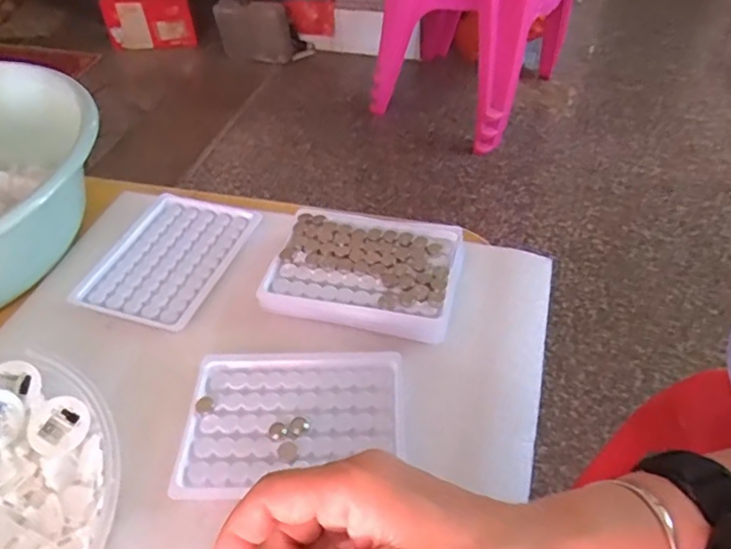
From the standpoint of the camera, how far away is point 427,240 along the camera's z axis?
0.44m

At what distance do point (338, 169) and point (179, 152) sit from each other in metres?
0.62

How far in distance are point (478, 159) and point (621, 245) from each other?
51.0cm

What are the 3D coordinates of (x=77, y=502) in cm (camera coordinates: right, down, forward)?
(-15.4, 12.2, 32.1)

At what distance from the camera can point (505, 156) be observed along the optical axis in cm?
181.4

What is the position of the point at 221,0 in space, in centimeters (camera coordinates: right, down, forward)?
(-52.7, -100.3, 220.2)

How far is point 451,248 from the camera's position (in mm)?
437

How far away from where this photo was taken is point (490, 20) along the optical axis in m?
1.55

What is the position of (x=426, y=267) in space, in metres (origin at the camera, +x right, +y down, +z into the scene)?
(0.043, -0.005, 0.420)

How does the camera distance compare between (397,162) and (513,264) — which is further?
(397,162)

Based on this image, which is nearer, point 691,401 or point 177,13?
point 691,401

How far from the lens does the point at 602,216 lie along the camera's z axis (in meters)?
1.58

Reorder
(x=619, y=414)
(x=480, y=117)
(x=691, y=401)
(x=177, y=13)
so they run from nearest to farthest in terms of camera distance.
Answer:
(x=691, y=401) < (x=619, y=414) < (x=480, y=117) < (x=177, y=13)

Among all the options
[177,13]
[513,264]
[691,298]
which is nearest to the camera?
[513,264]

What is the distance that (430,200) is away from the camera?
1684 mm

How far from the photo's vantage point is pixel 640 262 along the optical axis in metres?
1.47

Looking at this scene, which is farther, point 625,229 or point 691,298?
point 625,229

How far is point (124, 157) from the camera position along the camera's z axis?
1983 mm

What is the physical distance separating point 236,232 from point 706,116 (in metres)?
1.98

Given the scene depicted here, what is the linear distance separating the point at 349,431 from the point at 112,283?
0.22m

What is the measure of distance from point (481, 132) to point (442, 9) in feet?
1.26

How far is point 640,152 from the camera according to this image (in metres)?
1.85

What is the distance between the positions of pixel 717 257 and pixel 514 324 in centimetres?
130.9
